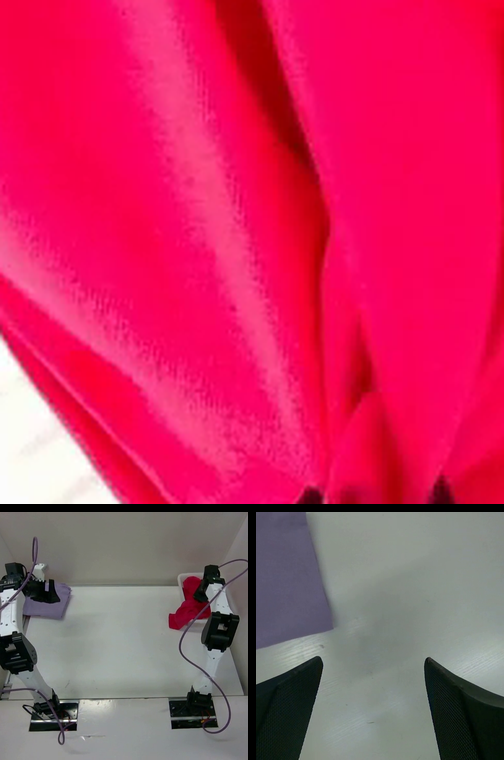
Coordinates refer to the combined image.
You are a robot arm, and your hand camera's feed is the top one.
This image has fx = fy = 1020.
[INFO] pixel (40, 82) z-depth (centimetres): 17.3
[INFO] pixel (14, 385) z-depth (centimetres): 27.4
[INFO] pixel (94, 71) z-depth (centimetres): 17.1
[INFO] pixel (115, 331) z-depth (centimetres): 16.5
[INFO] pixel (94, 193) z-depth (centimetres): 16.9
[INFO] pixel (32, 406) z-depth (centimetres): 27.4
